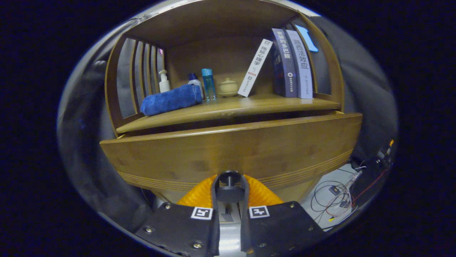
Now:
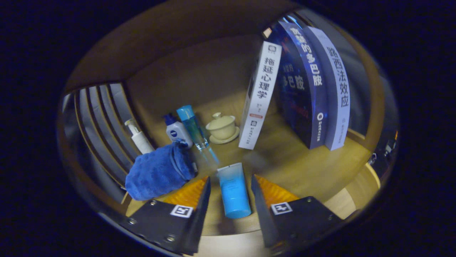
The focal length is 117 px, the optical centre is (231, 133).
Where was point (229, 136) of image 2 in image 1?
[232, 91]
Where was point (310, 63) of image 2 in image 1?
[283, 48]
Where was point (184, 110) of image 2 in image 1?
[206, 69]
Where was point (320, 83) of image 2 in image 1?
[288, 57]
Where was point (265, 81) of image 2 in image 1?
[260, 57]
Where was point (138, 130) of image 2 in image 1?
[166, 78]
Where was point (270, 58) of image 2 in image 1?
[265, 46]
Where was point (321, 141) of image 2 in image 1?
[294, 93]
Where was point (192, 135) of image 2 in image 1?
[205, 90]
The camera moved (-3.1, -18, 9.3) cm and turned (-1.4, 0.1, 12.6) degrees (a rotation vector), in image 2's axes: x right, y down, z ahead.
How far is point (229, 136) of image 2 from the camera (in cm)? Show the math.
In image 1: (232, 91)
Lens distortion: too large to triangulate
Depth ≈ 29.2 cm
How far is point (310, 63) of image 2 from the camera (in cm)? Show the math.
In image 1: (283, 48)
Lens distortion: too large to triangulate
Depth ≈ 10.4 cm
